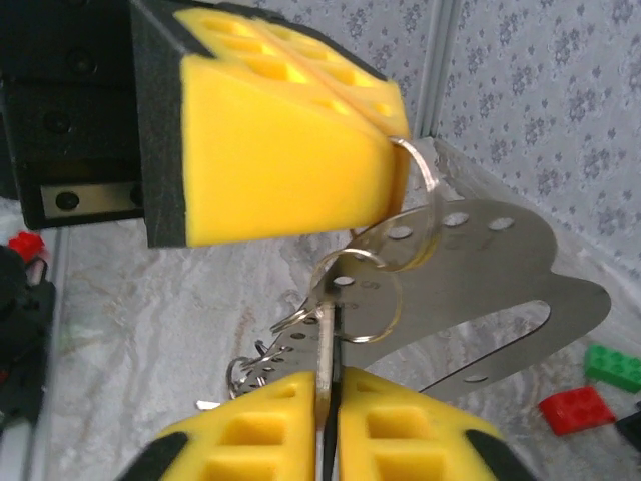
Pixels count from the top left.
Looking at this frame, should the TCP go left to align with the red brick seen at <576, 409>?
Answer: No.
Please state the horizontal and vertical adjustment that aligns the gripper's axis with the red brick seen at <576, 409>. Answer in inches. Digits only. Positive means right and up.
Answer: (+9.5, -9.1)
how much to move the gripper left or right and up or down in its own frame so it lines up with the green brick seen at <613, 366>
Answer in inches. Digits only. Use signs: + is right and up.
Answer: (+11.9, -8.5)
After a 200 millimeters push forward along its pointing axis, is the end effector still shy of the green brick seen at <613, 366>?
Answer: Yes.
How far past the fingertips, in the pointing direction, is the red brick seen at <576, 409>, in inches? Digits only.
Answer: 7.7
